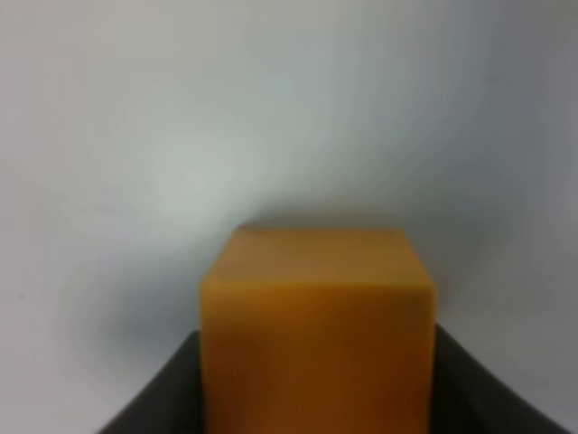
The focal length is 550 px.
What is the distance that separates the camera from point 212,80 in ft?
0.384

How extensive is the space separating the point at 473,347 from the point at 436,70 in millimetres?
62

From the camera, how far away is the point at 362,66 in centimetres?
11.5

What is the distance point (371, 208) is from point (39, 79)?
77 millimetres

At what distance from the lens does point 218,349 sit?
0.102 meters

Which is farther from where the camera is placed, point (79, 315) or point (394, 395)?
point (79, 315)

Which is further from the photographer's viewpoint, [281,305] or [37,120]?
[37,120]

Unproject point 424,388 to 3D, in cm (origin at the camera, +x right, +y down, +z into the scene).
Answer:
(2.5, 3.2, 10.3)

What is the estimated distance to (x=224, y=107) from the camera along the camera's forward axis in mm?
118

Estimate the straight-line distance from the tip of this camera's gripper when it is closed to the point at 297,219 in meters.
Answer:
0.030

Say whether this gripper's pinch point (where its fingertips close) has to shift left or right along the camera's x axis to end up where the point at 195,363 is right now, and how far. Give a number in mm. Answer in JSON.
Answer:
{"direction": "left", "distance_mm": 21}

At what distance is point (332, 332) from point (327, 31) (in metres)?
0.061

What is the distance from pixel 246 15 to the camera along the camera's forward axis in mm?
114

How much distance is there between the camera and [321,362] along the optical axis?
0.333 feet

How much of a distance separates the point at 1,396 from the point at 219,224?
2.67 inches

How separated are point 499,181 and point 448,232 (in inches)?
0.59

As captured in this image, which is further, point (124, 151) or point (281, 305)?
point (124, 151)

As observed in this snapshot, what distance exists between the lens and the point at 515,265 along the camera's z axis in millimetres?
120

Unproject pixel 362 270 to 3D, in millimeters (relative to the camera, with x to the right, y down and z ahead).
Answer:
(14, 10, 104)

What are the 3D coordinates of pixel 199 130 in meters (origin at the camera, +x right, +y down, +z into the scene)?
(-0.020, -0.019, 0.119)

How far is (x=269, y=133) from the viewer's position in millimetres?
118

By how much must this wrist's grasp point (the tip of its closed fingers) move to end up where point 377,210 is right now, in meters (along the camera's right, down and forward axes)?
(0.017, -0.032, 0.001)

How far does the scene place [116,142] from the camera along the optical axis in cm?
12.0

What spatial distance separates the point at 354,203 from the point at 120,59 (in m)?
0.059
